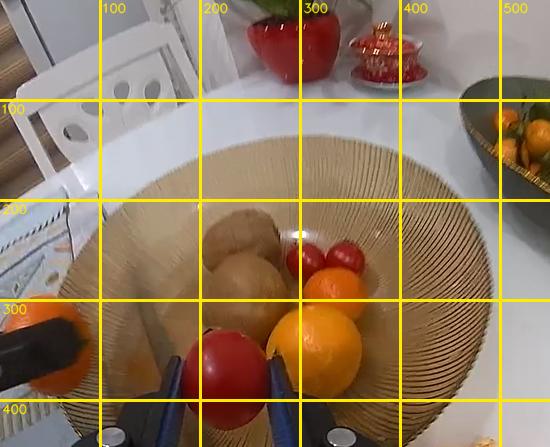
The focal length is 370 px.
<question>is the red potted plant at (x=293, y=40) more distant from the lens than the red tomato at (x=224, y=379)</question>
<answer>yes</answer>
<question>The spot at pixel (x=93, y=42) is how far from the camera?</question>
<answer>96.8 cm</answer>
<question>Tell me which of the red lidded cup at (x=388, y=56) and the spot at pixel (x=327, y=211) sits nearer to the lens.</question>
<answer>the spot at pixel (x=327, y=211)</answer>
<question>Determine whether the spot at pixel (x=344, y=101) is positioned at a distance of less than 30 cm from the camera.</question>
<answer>no</answer>
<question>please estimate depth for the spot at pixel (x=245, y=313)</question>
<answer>21.4 cm</answer>
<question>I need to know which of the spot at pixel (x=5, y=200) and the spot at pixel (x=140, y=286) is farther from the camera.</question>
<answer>the spot at pixel (x=5, y=200)</answer>
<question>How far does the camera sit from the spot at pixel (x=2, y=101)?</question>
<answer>136.2 cm</answer>
